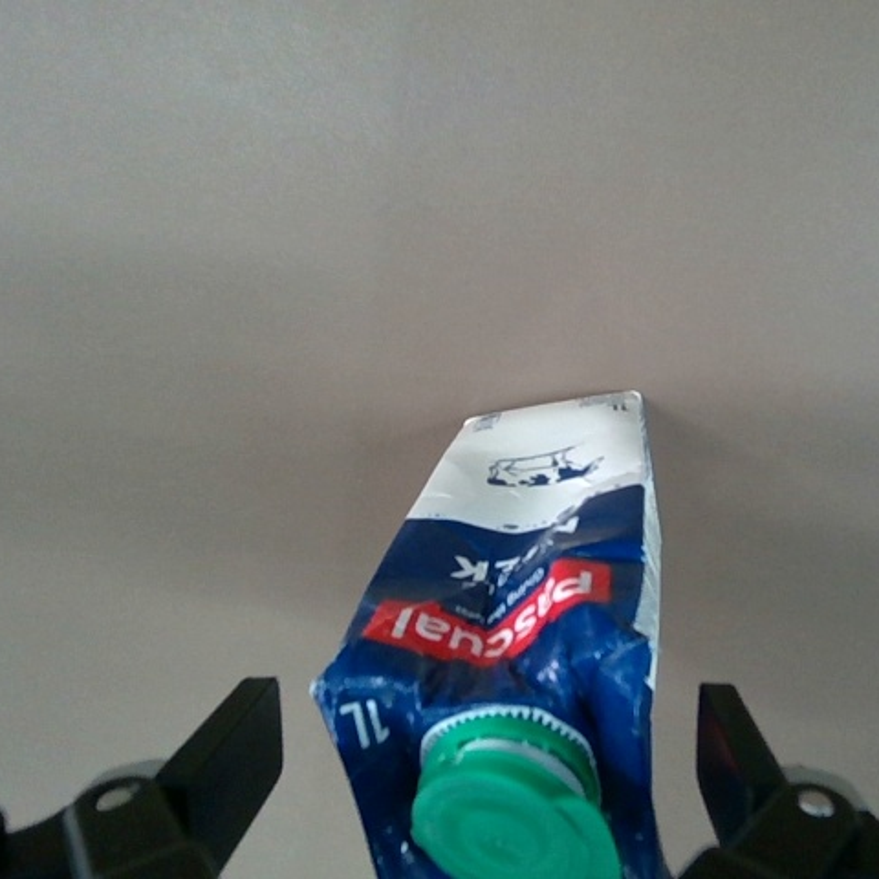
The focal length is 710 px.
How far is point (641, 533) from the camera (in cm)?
16.5
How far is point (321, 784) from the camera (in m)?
0.36
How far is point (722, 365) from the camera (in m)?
0.29
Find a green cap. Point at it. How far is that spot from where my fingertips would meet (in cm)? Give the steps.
Where the fingertips would meet: pixel (496, 700), depth: about 16.4 cm
Green cap: pixel (508, 795), depth: about 10.9 cm
Ahead = object depth - fingertip depth = 10.9 - 16.4 = -5.5 cm
Right of the fingertips: about 0.5 cm
Down from the fingertips: about -0.5 cm
Distance = sqrt(ahead^2 + right^2 + down^2) = sqrt((-5.5)^2 + 0.5^2 + (-0.5)^2) = 5.5 cm
